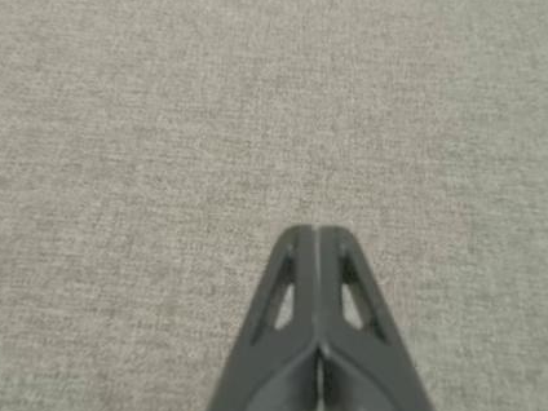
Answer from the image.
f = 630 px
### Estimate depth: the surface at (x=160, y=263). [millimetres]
158 millimetres

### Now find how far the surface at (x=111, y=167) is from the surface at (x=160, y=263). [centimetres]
3.6 centimetres

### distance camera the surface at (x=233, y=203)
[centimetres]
17.0 centimetres

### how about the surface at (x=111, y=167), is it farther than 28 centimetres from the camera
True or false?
False

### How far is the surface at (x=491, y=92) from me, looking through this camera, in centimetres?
20.2 centimetres

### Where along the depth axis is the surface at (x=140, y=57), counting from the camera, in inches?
8.2 inches

